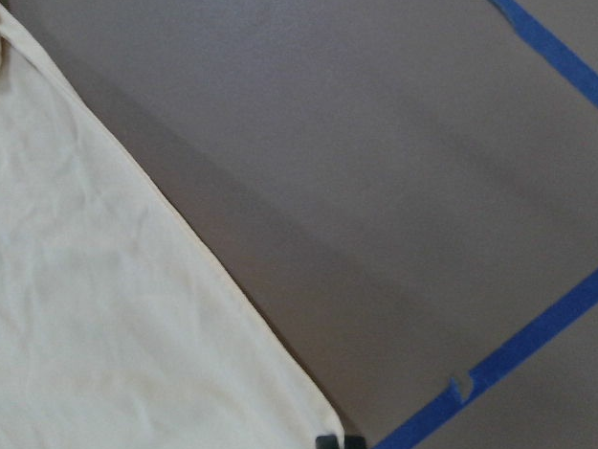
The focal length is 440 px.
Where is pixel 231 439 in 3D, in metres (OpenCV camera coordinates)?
(-0.032, 0.101, 0.208)

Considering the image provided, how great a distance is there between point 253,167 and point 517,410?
0.522 ft

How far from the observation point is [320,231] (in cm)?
20.9

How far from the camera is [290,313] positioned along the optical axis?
0.21 meters

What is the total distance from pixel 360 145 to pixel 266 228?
0.196 ft

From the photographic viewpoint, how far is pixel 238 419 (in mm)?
206

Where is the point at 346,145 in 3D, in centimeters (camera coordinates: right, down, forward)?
(2.3, -3.7, 20.9)

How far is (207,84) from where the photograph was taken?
0.753 ft

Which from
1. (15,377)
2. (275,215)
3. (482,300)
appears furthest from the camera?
(15,377)

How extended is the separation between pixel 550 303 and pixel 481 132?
0.08 m

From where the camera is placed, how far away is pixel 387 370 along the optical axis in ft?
0.64

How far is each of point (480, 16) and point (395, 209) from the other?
96mm

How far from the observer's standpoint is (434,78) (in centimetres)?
20.2

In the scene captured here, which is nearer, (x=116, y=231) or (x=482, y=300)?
(x=482, y=300)

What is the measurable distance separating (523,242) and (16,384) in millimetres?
263

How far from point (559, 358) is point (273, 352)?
120mm

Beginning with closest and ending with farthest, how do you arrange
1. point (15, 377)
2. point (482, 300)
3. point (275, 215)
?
point (482, 300)
point (275, 215)
point (15, 377)

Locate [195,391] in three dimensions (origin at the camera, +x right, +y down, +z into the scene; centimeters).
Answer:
(-5.0, 8.1, 21.5)

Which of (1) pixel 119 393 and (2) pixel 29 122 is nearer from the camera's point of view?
(1) pixel 119 393

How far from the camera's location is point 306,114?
0.707 ft

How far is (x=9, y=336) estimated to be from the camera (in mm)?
241

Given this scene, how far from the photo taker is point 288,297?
21.0 cm

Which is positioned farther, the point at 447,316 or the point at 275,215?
the point at 275,215
